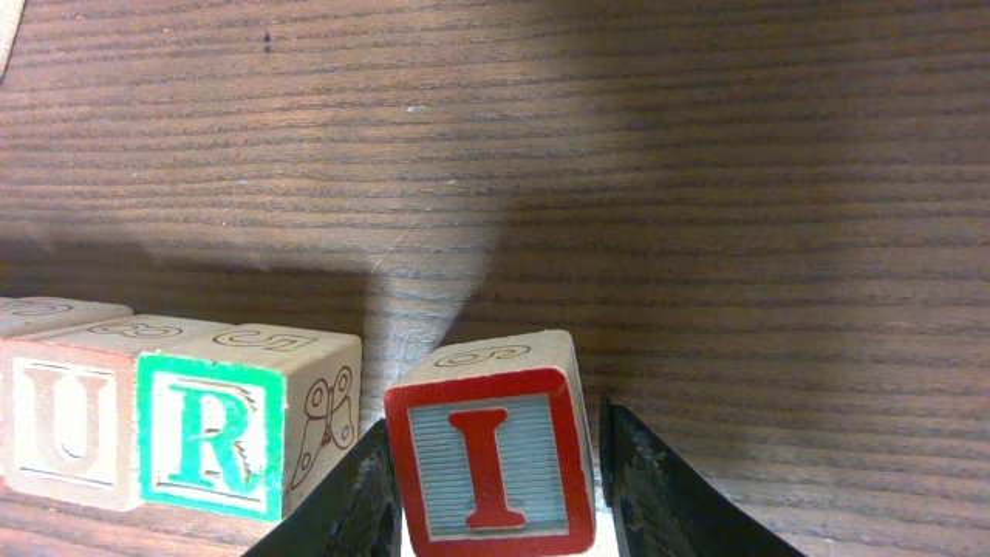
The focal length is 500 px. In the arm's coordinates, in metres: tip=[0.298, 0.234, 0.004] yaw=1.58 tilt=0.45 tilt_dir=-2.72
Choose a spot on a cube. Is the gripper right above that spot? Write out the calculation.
Cube: at (249, 393)
Where the gripper would land: (489, 460)
Gap right in the image ≈ -0.039 m
Gap up in the image ≈ 0.014 m
Image right, in the arm's axes = (cos(yaw), sin(yaw)) = (cos(1.58), sin(1.58)) = (-0.009, 1.000)
Image up, in the arm's axes = (-sin(yaw), cos(yaw)) = (-1.000, -0.009)
Move = gap right * image right + gap up * image up = -0.039 * (-0.009, 1.000) + 0.014 * (-1.000, -0.009) = (-0.014, -0.039) m
Target = tip + move = (0.298, 0.234) + (-0.014, -0.039) = (0.284, 0.195) m
Length of the move = sqrt((-0.014)^2 + (-0.039)^2) = 0.041 m
Lined up (within 0.02 m)? 0.041 >= 0.02, so no
